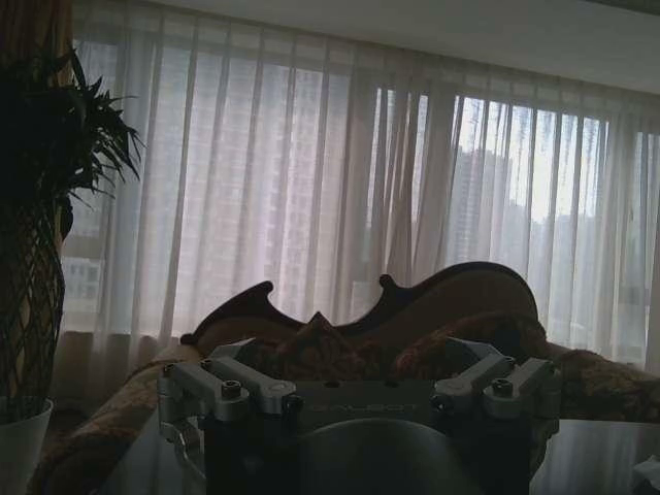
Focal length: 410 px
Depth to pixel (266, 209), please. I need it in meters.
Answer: 2.356
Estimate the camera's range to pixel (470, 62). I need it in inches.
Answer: 101.1
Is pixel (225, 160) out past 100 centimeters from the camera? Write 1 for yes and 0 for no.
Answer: 1
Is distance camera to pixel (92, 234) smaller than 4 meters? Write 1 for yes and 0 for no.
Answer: 1
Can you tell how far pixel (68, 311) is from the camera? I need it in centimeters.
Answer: 220.0
